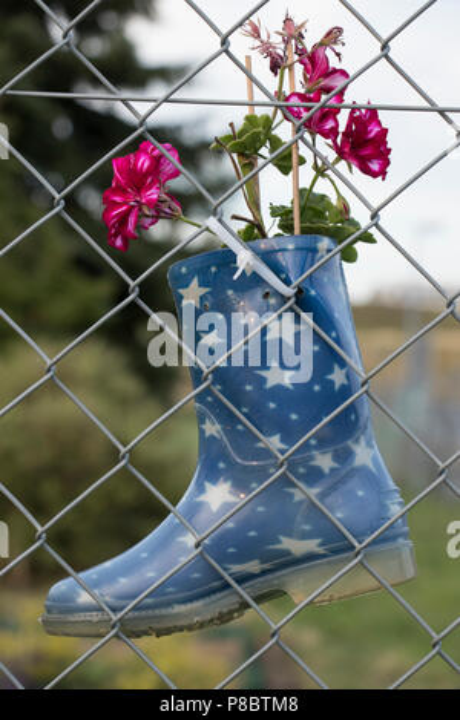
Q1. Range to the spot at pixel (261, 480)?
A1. About 76.7 centimeters

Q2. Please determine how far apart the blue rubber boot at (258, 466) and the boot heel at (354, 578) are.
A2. About 7.5 centimeters

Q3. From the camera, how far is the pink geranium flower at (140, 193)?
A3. About 73.5 centimeters

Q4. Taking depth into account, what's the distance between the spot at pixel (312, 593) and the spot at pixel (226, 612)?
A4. About 4.4 centimeters

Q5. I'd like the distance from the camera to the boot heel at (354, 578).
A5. About 73.9 centimeters

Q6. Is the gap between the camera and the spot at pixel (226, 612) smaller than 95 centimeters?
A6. Yes

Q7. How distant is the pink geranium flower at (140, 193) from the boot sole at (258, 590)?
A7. About 20.8 centimeters

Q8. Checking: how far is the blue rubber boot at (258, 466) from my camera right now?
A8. About 76.6 centimeters

